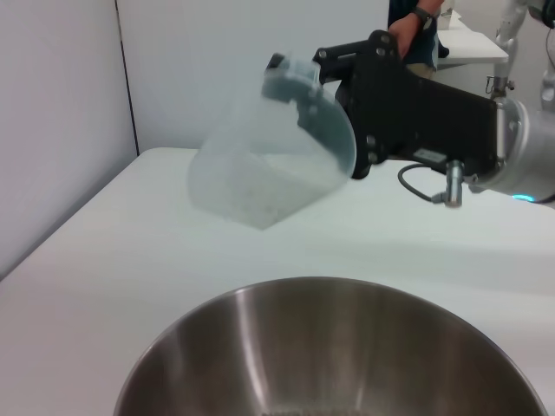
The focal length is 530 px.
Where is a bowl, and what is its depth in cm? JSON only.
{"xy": [301, 346], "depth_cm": 36.7}
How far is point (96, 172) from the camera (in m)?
0.738
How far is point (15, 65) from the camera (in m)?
0.551
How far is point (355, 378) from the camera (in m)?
0.366
